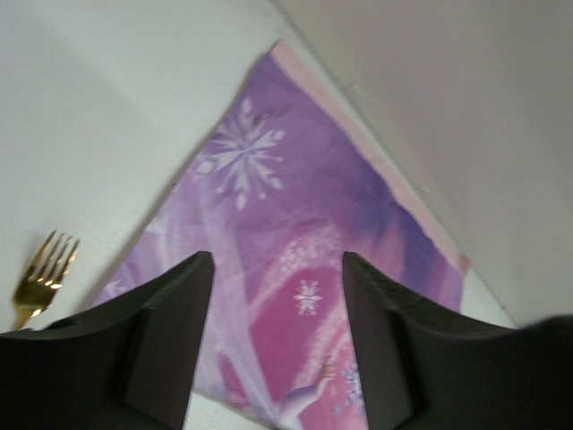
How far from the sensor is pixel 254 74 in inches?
16.50

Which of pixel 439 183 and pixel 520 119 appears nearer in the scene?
pixel 520 119

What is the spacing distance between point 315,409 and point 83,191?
1.037ft

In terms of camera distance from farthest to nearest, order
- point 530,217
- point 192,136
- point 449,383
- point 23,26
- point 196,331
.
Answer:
point 530,217 → point 192,136 → point 23,26 → point 196,331 → point 449,383

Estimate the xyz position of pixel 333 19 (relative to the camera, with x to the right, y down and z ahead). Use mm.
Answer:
(60, -270, 468)

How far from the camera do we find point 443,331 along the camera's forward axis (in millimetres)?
64

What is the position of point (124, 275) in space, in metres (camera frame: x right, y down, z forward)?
(-0.131, 0.044, 0.277)

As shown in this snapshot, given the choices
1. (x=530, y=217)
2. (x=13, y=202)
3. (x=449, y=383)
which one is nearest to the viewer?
(x=449, y=383)

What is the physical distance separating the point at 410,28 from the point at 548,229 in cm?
42.8

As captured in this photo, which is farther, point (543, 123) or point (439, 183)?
point (439, 183)

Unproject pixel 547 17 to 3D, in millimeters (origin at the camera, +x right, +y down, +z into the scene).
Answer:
(282, -221, 380)

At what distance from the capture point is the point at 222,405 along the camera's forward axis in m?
0.325

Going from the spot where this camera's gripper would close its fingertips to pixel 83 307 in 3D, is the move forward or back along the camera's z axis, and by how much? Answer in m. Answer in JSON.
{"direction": "forward", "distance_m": 0.114}

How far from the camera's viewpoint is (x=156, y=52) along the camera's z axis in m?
0.344

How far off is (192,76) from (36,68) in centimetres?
13.9

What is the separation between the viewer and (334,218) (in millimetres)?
465

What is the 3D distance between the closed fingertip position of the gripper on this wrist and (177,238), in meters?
0.192

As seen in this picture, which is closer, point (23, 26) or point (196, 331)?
point (196, 331)

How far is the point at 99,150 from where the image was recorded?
0.292m

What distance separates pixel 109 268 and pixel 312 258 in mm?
224

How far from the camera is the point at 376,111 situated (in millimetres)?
554

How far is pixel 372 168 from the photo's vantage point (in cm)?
55.0

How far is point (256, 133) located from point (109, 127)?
157 millimetres

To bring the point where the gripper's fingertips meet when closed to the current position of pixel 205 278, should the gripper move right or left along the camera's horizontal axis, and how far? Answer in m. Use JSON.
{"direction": "left", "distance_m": 0.027}

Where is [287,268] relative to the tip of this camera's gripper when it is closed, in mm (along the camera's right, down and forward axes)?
(4, 38, 246)

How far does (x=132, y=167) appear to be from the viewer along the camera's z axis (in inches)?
12.11

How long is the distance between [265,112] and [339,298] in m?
0.248
